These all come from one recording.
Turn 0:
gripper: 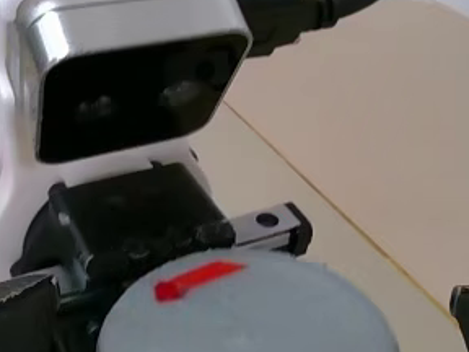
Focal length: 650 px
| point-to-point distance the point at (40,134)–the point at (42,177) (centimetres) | 2.7 |
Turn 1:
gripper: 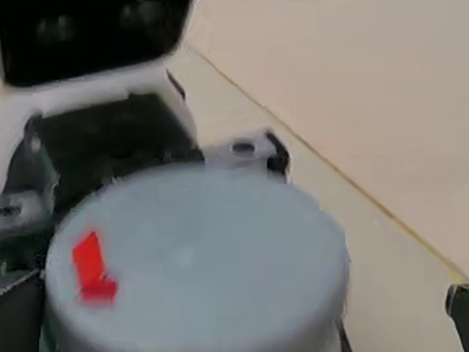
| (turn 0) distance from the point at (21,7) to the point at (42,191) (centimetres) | 5.3 |
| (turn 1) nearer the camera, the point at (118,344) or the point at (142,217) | point at (118,344) |
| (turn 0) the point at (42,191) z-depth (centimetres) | 15.1 |
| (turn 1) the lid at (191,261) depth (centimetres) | 9.6 |
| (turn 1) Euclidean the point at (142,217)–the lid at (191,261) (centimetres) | 1.4 |
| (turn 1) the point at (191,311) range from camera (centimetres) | 8.8 |
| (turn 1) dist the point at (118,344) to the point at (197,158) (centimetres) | 7.0 |
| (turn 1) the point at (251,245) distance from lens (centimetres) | 9.9 |
